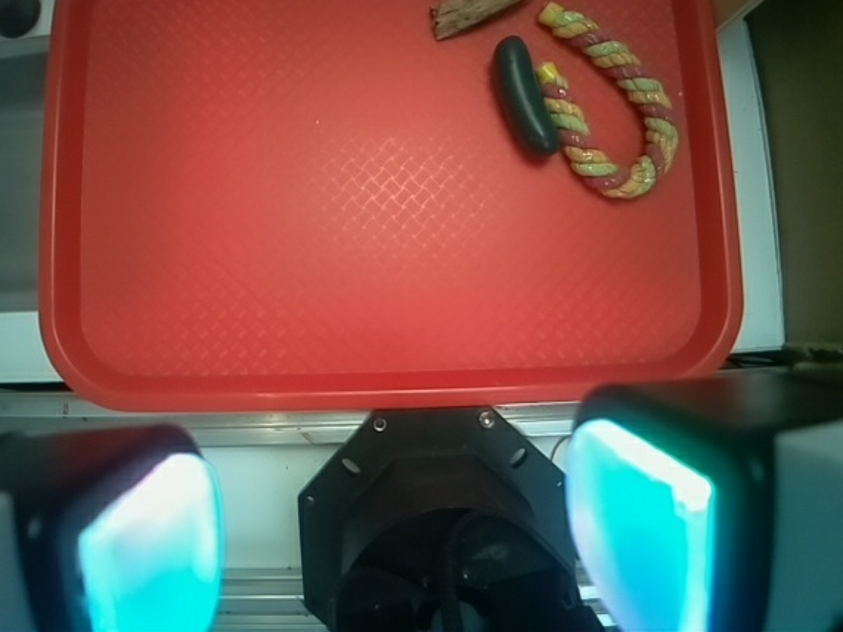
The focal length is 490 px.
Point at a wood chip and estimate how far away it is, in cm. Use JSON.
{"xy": [479, 11], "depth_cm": 28.8}
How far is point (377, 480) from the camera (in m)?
0.253
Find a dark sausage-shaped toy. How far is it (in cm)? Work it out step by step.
Pixel: (520, 93)
Edge pixels: (500, 41), (544, 157)
Size in pixels = sqrt((544 - 500)**2 + (157 - 41)**2) = 124 px
True size ~ 7.2 cm
Distance = focal length * true size / size in pixels = 490 * 7.2 / 124 = 28.5 cm
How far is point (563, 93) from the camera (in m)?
0.284
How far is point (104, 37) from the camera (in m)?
0.292
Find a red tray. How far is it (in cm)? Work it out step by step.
Pixel: (321, 219)
Edge pixels: (43, 167), (730, 167)
Size in pixels = 730 - 43 = 687 px
True size ~ 41.2 cm
Distance = focal length * true size / size in pixels = 490 * 41.2 / 687 = 29.4 cm
